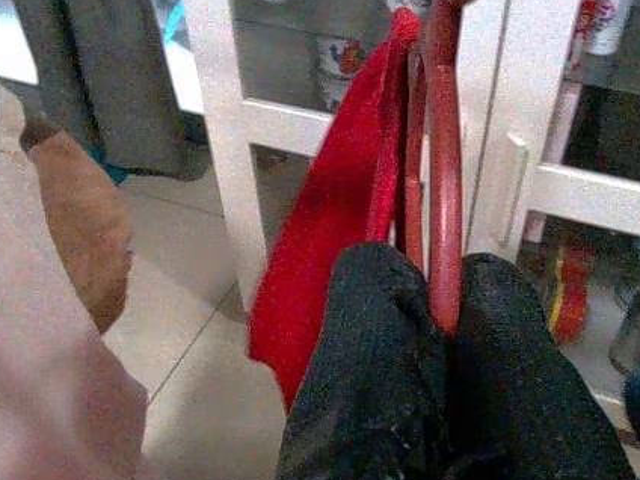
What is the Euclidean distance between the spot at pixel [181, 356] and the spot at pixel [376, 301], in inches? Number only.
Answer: 39.8
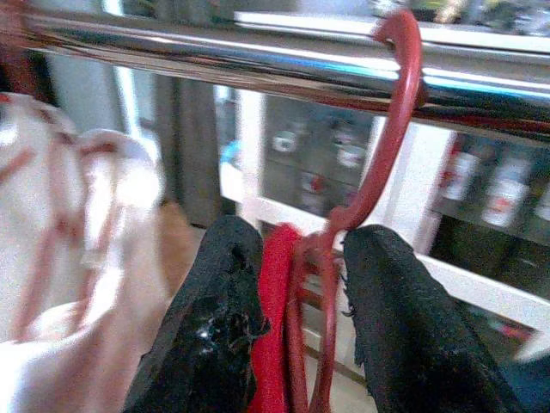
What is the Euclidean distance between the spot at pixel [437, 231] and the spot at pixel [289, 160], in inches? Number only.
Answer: 14.6
